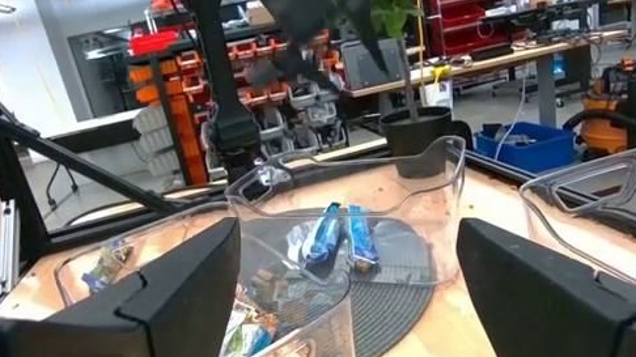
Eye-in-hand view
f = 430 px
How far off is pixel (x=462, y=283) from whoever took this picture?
0.42 m.
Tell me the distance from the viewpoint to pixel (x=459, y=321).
0.37 m.
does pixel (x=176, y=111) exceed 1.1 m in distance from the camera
Yes.
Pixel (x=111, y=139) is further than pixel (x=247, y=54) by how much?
2.49 m.
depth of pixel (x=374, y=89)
2.39 m.
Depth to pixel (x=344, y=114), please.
2.50 m.
